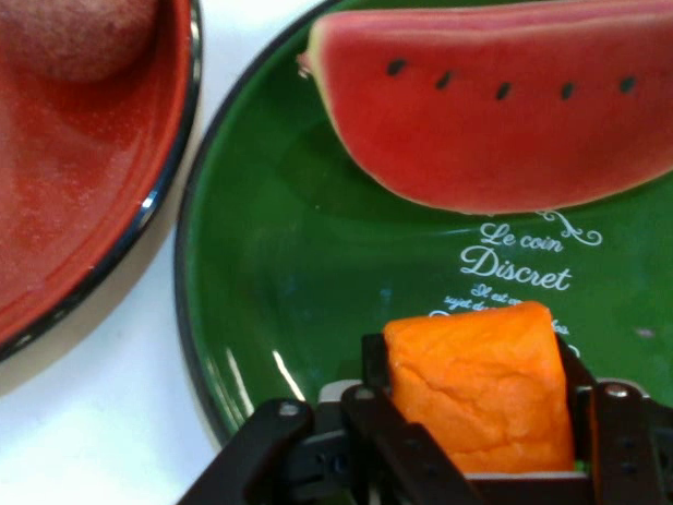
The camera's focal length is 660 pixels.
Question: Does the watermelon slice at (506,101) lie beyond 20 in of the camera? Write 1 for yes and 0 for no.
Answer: 0

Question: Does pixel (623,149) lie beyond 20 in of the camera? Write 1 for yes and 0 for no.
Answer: 0

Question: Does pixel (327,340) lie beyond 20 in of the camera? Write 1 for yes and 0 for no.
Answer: 0

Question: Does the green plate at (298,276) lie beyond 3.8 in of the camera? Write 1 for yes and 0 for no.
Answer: 1

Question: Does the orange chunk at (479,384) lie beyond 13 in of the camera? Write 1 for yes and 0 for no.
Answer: 0

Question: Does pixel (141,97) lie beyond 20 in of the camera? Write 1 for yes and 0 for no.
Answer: 0

